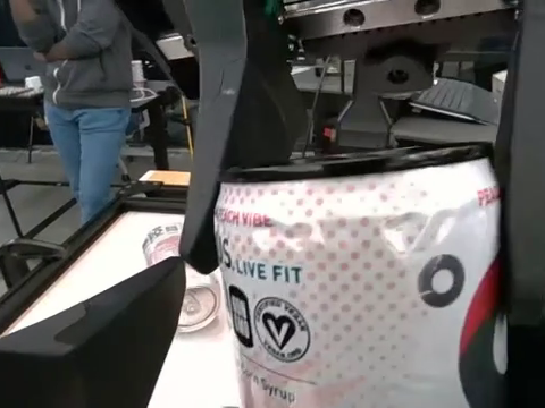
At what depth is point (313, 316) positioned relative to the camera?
6.2 centimetres

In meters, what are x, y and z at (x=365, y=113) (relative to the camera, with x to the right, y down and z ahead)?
(0.122, -0.119, 0.484)

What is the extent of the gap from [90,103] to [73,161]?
281 mm

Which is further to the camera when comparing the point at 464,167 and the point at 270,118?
the point at 270,118

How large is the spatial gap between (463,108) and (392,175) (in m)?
0.93

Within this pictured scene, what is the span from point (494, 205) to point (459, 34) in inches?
2.85

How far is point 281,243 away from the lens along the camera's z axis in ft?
0.21

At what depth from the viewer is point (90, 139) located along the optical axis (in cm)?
146.5

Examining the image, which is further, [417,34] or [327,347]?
[417,34]

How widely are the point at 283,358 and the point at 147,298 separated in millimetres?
34

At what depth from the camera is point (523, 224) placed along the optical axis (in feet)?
0.22

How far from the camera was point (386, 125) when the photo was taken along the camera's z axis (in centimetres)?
48.1

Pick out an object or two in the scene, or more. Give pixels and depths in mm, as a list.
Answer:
- white dotted can [360, 285]: 60 mm

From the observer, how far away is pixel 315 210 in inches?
2.40

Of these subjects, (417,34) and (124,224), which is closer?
(417,34)

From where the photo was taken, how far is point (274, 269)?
64 mm

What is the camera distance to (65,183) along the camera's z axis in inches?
106.21

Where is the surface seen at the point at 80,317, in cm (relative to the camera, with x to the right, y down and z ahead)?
(-3.5, 2.1, 6.7)
